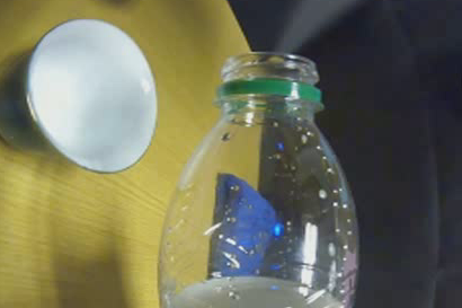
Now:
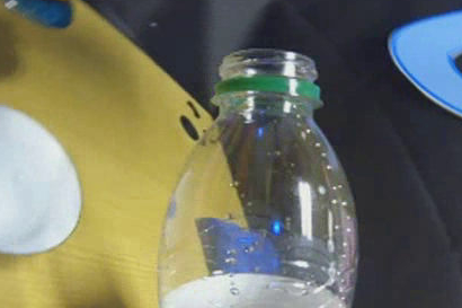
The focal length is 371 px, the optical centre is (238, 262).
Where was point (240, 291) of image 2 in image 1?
moved
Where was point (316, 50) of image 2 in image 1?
[394, 50]
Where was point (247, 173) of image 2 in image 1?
moved
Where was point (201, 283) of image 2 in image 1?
moved
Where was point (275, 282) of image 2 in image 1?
moved
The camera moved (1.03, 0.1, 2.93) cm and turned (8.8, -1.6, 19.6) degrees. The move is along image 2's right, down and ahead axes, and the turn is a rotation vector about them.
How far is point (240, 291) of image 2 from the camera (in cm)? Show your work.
Match in image 1: it moved, so can't triangulate
Depth by eye: about 10.2 cm
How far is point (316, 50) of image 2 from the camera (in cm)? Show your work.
Match in image 1: (394, 50)
Lens distortion: too large to triangulate
Depth by eye: about 60.2 cm
